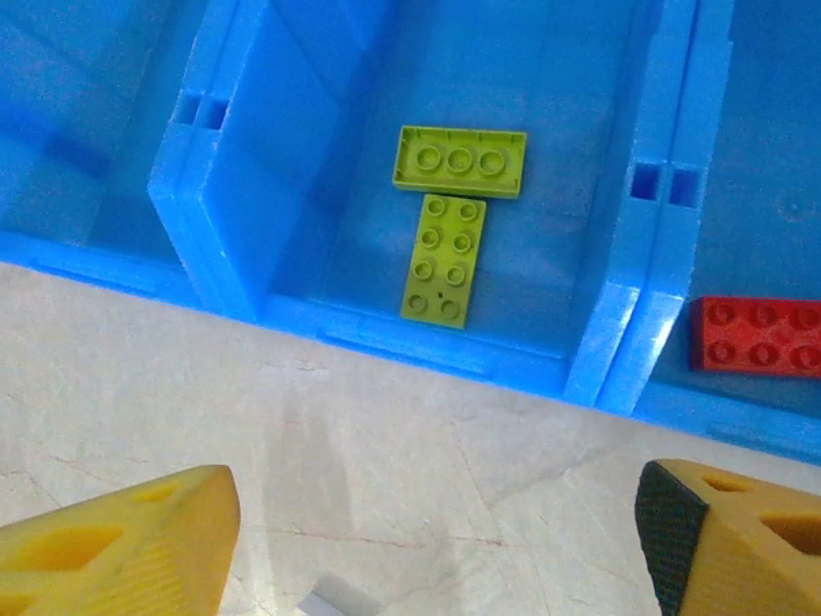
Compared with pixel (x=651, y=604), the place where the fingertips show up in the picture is higher.
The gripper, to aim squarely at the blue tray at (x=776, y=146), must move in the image up.
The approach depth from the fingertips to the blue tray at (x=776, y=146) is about 193 mm.
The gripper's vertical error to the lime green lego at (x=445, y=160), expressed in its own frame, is 13 mm up.
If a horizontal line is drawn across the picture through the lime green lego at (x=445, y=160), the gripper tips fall below it.
